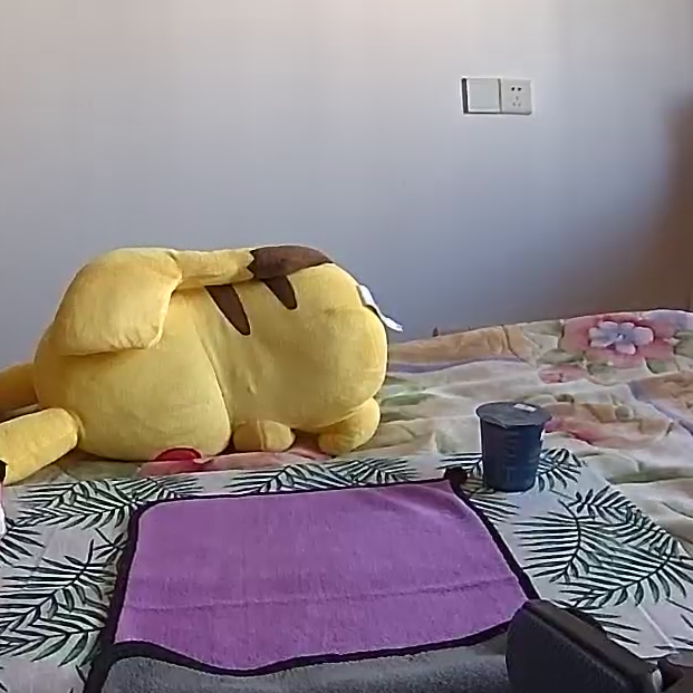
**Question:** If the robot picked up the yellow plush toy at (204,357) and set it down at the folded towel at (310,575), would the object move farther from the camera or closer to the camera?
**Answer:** closer

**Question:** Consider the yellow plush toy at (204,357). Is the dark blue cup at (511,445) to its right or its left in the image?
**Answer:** right

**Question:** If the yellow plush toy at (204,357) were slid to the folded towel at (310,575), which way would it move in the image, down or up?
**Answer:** down

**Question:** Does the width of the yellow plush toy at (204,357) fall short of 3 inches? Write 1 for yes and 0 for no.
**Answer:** 0

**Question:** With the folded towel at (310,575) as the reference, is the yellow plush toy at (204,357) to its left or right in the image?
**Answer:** left

